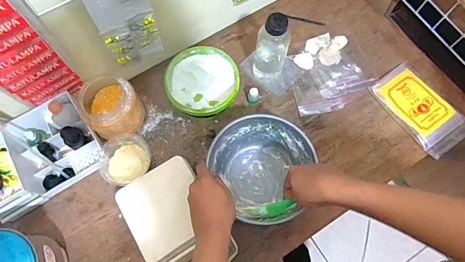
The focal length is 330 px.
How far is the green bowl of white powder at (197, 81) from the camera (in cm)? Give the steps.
Edges: (163, 81), (240, 81)
Actual size ≈ 16.9 cm
Apparent size = 240 − 163 = 77 px
Depth = focal length × actual size / apparent size = 330 × 16.9 / 77 = 72.4 cm
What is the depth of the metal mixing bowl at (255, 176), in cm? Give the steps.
Edges: (205, 160), (318, 160)
Actual size ≈ 21.8 cm
Apparent size = 318 − 205 = 113 px
Depth = focal length × actual size / apparent size = 330 × 21.8 / 113 = 63.7 cm
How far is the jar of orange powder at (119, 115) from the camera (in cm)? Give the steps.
Edges: (77, 107), (144, 108)
Actual size ≈ 13.9 cm
Apparent size = √((144 − 77)² + (108 − 107)²) = 67 px
Depth = focal length × actual size / apparent size = 330 × 13.9 / 67 = 68.5 cm
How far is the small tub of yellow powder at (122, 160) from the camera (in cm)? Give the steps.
Edges: (124, 134), (124, 185)
Actual size ≈ 10.4 cm
Apparent size = 185 − 134 = 51 px
Depth = focal length × actual size / apparent size = 330 × 10.4 / 51 = 67.3 cm
